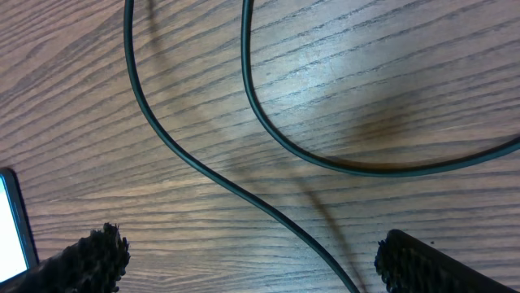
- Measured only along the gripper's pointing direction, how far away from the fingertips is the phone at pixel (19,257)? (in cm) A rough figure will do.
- roughly 10 centimetres
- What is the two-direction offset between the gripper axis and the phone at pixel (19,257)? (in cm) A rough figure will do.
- left 21 centimetres, down 11 centimetres
